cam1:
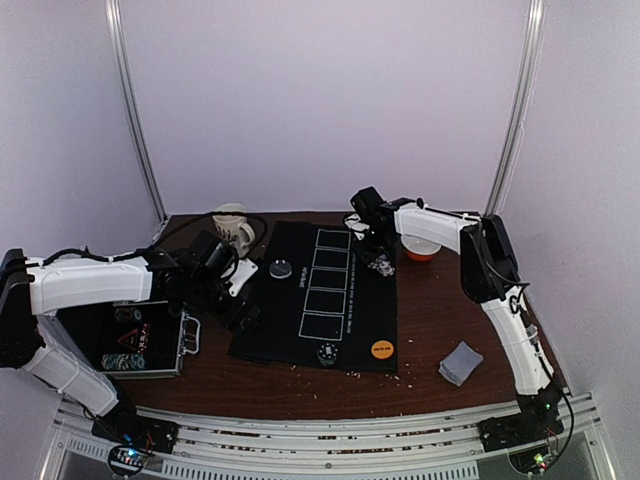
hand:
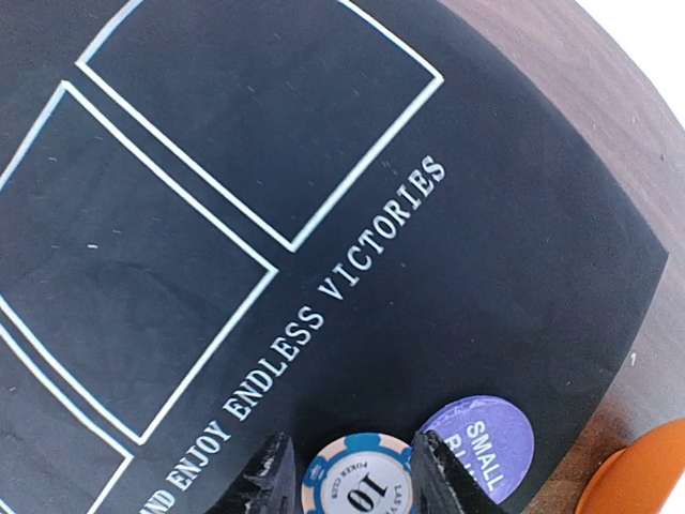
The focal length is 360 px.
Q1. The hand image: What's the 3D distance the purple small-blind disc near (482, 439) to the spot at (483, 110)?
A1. 10.9 centimetres

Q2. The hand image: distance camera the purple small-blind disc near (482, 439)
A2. 10.4 centimetres

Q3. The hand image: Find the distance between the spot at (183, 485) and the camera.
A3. 9.1 centimetres

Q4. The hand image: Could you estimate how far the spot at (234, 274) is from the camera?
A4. 9.8 centimetres

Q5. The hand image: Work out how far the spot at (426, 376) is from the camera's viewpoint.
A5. 10.7 centimetres

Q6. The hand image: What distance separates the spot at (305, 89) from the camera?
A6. 10.0 centimetres

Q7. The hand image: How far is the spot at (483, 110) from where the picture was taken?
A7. 11.0 centimetres

